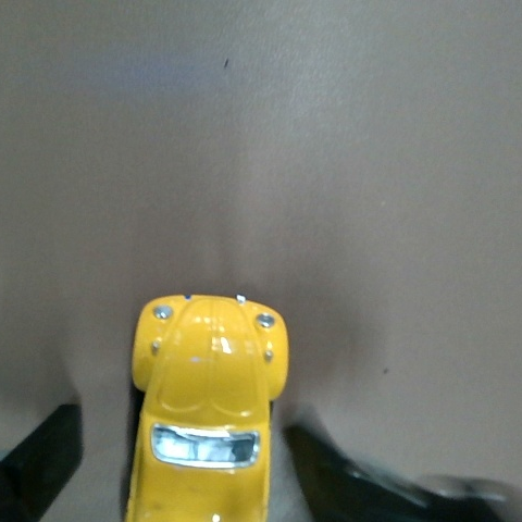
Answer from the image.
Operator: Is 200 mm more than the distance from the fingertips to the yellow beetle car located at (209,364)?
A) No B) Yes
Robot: B)
